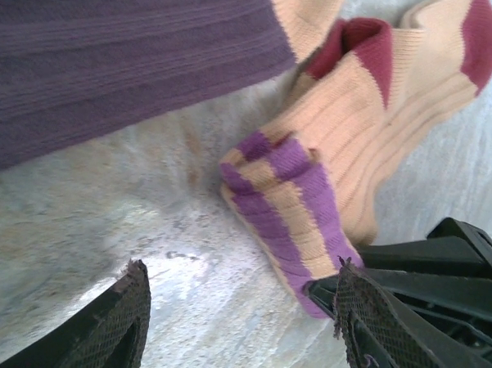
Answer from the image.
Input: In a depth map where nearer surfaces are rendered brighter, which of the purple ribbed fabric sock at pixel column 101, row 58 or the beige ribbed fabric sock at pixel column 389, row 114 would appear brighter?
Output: the purple ribbed fabric sock
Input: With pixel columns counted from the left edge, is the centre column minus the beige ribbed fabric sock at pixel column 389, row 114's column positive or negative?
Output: negative
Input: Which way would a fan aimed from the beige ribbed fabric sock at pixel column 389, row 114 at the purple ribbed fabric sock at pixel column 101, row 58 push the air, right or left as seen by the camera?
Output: left
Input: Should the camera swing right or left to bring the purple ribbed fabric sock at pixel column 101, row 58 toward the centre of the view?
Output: left
